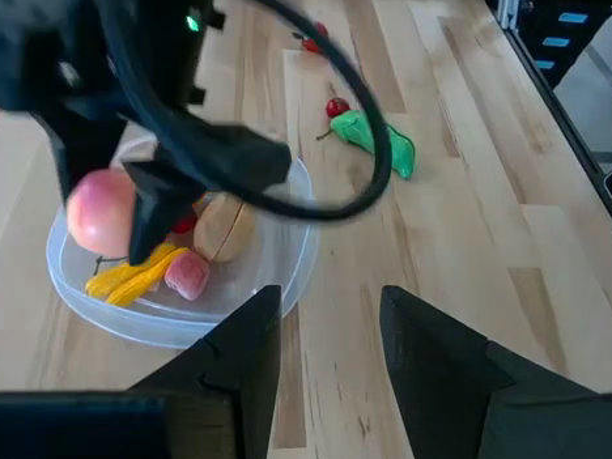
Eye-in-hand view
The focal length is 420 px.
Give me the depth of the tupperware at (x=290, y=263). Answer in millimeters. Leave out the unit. 335
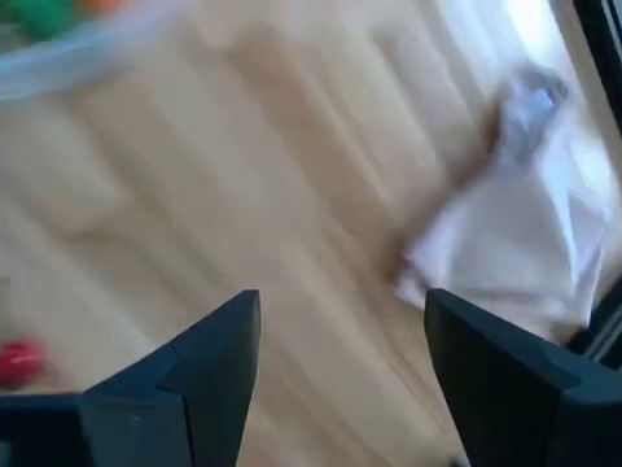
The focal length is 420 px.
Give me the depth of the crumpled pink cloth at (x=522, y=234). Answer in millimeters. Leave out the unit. 372
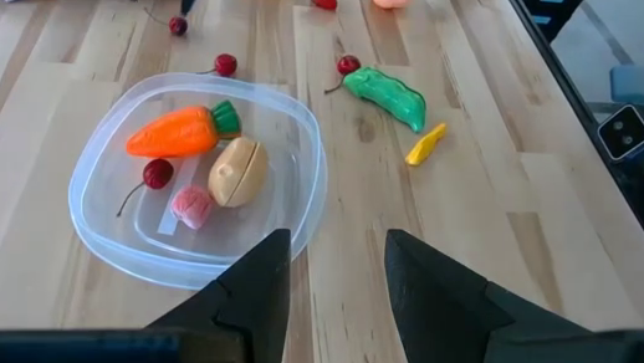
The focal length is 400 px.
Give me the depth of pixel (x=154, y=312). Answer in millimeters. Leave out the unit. 260
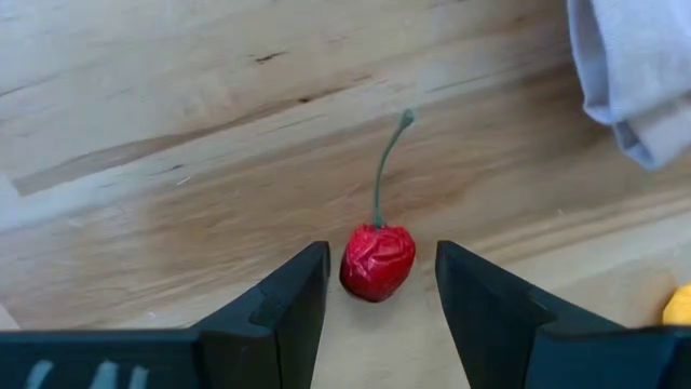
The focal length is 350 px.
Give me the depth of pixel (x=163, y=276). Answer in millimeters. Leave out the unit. 107
